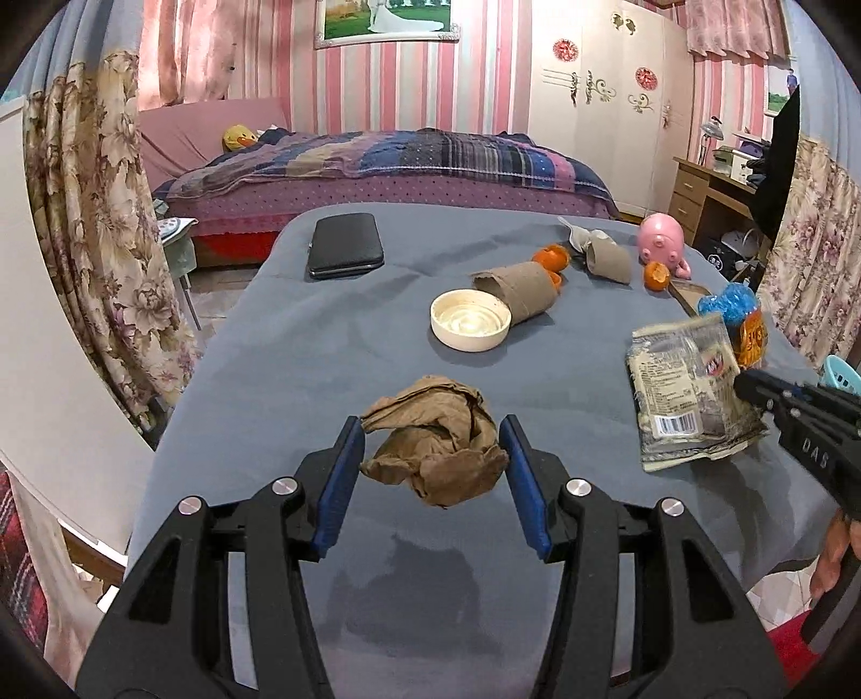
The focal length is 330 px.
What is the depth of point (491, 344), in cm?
23.8
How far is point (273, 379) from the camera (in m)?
0.21
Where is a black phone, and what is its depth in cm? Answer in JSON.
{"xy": [345, 246], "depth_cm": 35.3}
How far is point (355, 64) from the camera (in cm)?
222.1
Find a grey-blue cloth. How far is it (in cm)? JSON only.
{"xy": [429, 603], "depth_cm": 11.1}
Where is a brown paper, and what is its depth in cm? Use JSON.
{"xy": [440, 445], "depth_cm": 10.7}
